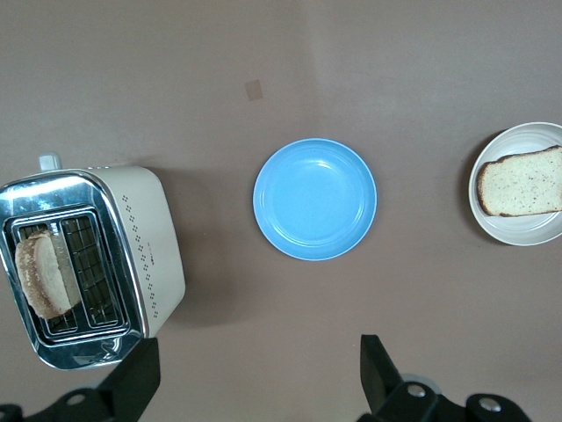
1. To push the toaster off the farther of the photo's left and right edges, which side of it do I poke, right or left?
Left
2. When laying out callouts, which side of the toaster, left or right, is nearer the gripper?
Right
